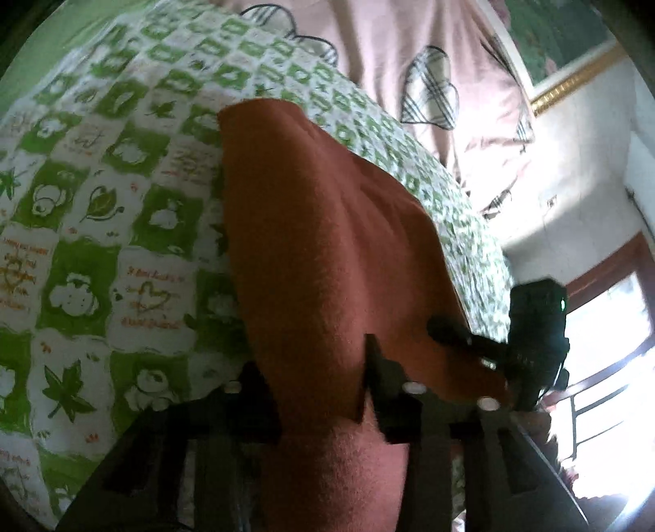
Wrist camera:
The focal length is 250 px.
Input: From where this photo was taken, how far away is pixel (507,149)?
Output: Approximately 0.560 metres.
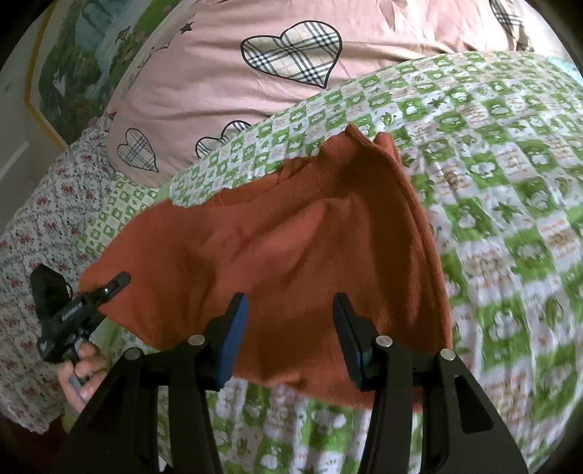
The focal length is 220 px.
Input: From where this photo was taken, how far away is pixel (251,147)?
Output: Approximately 0.447 metres.
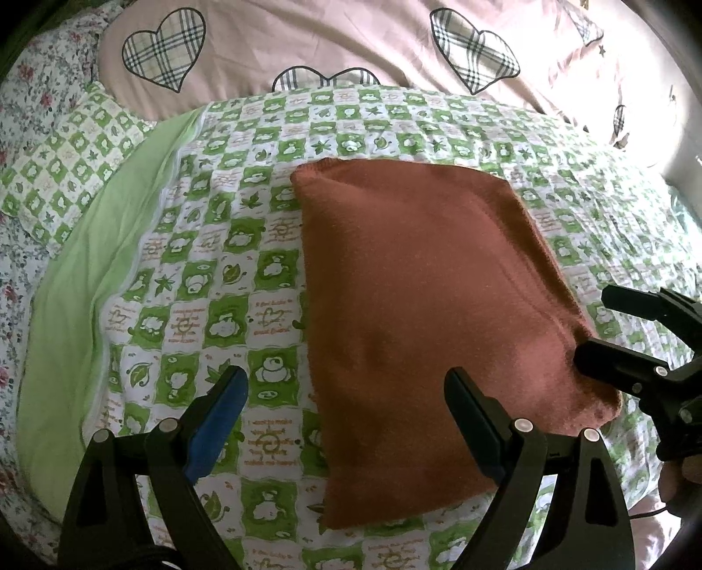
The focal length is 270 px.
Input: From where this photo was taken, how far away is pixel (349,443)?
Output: Approximately 0.130 metres.
